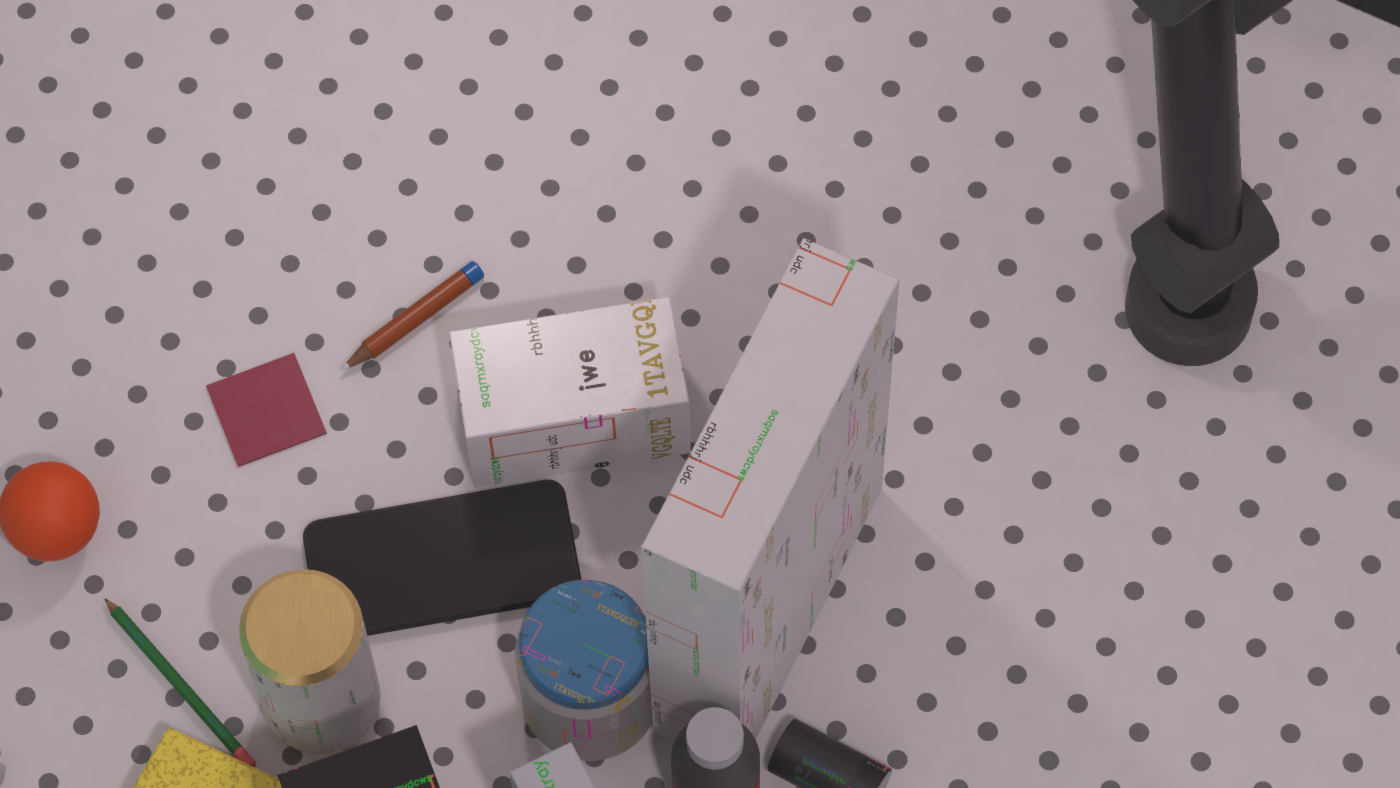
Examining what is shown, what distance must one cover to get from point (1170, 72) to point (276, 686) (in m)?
0.573

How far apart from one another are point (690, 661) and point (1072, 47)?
1.702ft

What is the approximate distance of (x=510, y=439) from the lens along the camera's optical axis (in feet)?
7.312

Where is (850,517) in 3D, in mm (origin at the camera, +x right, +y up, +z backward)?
(83, -69, -2209)

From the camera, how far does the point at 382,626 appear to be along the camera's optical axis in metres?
2.242

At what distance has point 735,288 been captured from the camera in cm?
233.3

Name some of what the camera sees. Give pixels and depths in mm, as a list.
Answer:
- tile (266, 409): 2302 mm
- battery (823, 761): 2182 mm

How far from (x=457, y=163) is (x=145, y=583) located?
1.038ft

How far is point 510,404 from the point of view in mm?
2223

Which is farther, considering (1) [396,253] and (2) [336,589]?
(1) [396,253]

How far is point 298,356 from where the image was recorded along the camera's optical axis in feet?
7.606

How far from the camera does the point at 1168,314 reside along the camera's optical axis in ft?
7.497

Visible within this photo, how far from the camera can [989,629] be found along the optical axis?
2.246 metres

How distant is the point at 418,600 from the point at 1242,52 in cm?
60.0

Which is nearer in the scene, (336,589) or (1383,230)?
(336,589)

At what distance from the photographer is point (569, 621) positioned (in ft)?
7.047

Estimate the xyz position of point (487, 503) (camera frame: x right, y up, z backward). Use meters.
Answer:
(-0.121, -0.062, -2.271)
